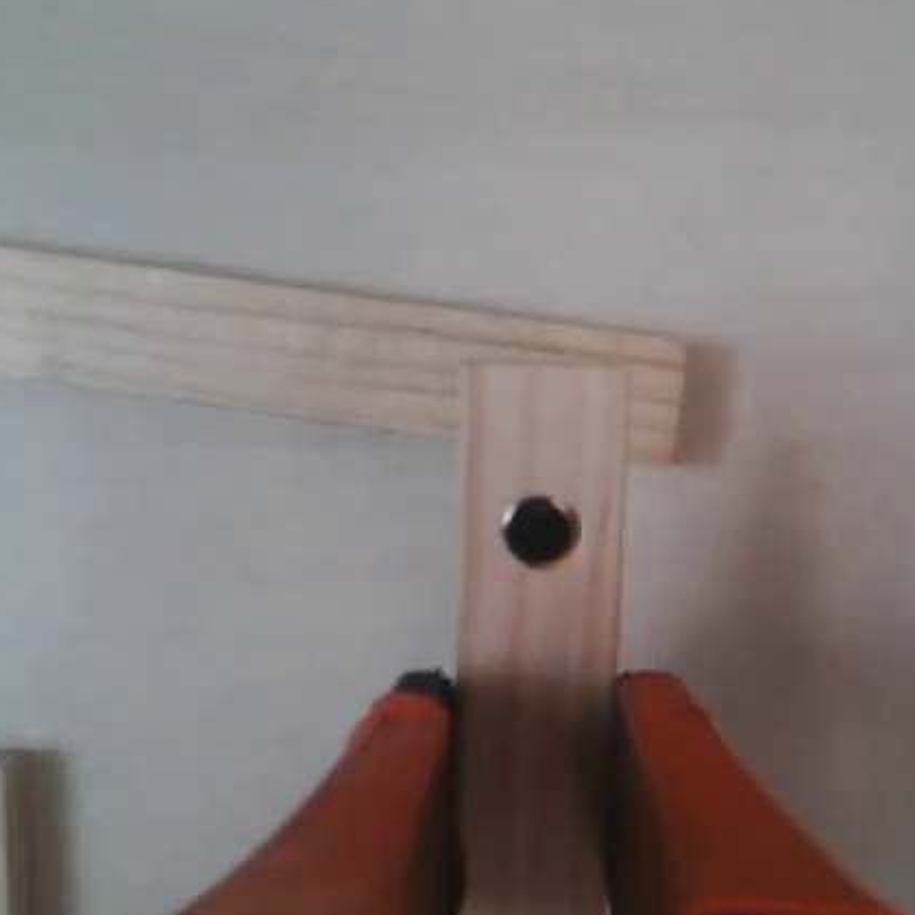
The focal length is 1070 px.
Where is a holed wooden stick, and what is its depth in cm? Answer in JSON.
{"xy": [541, 645], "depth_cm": 10.4}
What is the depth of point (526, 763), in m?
0.094
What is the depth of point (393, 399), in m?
0.147
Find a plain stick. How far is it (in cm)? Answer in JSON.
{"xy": [245, 349], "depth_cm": 15.0}
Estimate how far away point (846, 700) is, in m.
0.152
